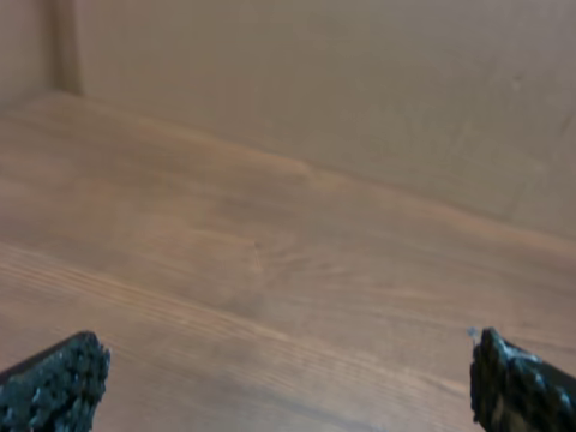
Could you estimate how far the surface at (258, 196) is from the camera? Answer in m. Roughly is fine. 0.60 m or so.
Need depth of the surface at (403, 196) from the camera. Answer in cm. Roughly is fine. I'd estimate 69 cm.
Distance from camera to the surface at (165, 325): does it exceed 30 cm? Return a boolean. True
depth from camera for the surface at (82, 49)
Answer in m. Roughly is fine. Somewhere near 0.70 m.
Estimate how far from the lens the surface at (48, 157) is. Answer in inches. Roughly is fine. About 23 in from the camera.
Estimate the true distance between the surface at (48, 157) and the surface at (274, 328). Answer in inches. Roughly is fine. They're about 17 in apart.
